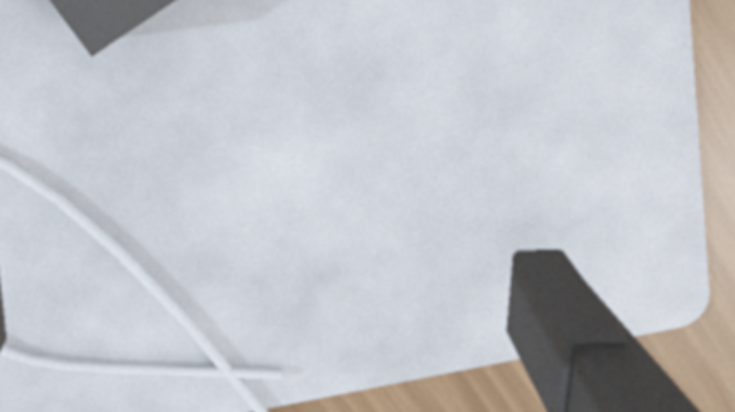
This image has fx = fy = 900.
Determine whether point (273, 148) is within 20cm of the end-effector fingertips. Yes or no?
no
